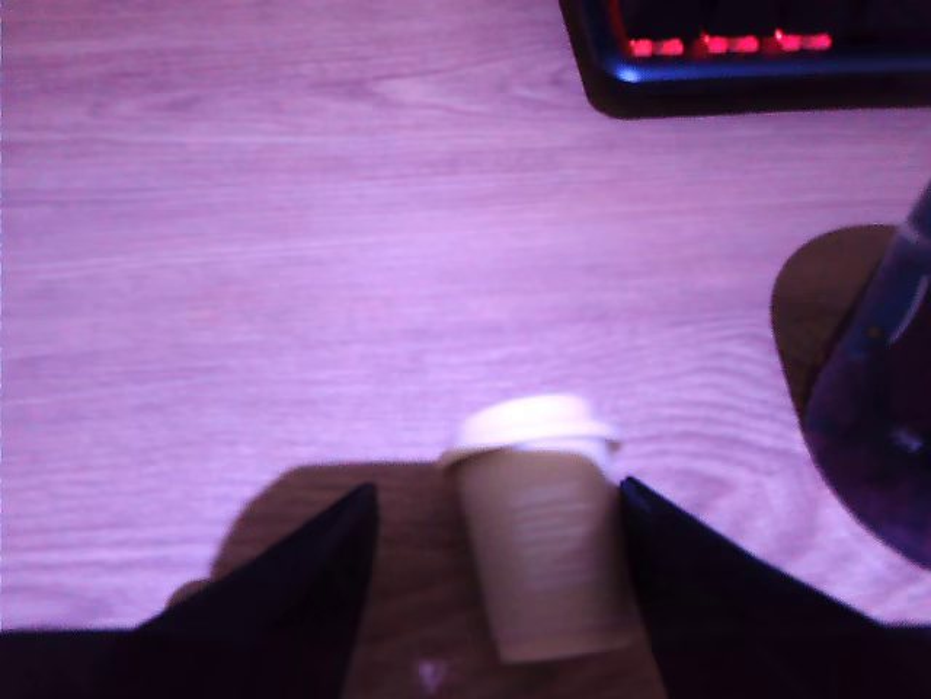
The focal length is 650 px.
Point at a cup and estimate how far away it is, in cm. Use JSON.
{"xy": [528, 459], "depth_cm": 11.4}
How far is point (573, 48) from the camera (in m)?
0.240
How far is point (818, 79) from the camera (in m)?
0.208
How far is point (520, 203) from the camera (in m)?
0.197
